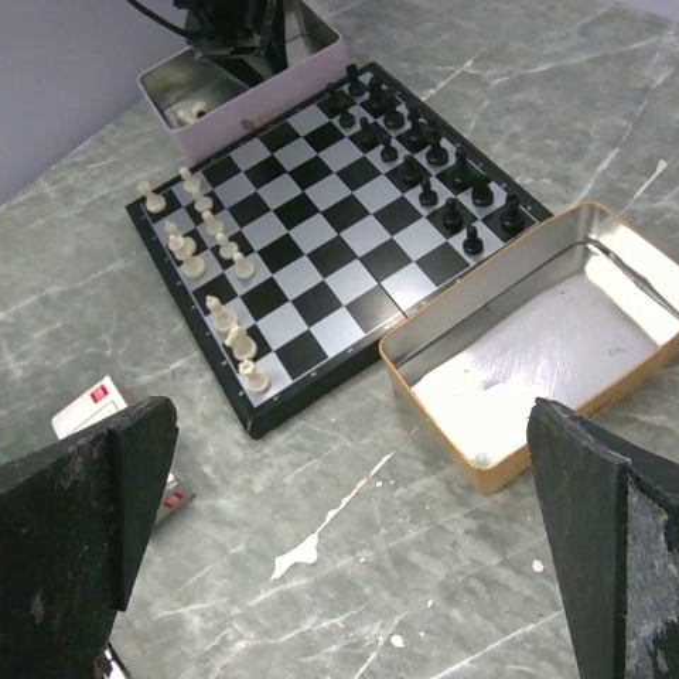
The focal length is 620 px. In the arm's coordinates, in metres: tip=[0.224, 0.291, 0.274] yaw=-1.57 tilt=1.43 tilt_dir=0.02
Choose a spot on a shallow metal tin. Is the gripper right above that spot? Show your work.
Shallow metal tin: at (580, 310)
Spot straight below the gripper: (446, 593)
Gap right in the picture ≈ 0.109 m
Gap up in the picture ≈ 0.186 m
Picture right, in the arm's axes = (cos(yaw), sin(yaw)) = (cos(-1.57), sin(-1.57)) = (0.001, -1.000)
Picture up, in the arm's axes = (-sin(yaw), cos(yaw)) = (1.000, 0.001)
Move = gap right * picture right + gap up * picture up = 0.109 * (0.001, -1.000) + 0.186 * (1.000, 0.001) = (0.186, -0.109) m
Goal = tip + move = (0.224, 0.291) + (0.186, -0.109) = (0.410, 0.182) m
Distance to move = sqrt(0.186^2 + (-0.109)^2) = 0.216 m
Lined up (within 0.02 m)? 0.216 >= 0.02, so no
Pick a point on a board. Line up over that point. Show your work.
Board: at (355, 255)
Spot straight below the gripper: (446, 593)
Gap right in the picture ≈ -0.055 m
Gap up in the picture ≈ 0.250 m
Picture right, in the arm's axes = (cos(yaw), sin(yaw)) = (cos(-1.57), sin(-1.57)) = (0.001, -1.000)
Picture up, in the arm's axes = (-sin(yaw), cos(yaw)) = (1.000, 0.001)
Move = gap right * picture right + gap up * picture up = -0.055 * (0.001, -1.000) + 0.250 * (1.000, 0.001) = (0.250, 0.055) m
Goal = tip + move = (0.224, 0.291) + (0.250, 0.055) = (0.474, 0.346) m
Distance to move = sqrt(0.250^2 + 0.055^2) = 0.256 m
Lined up before moving (within 0.02 m)? 0.256 >= 0.02, so no
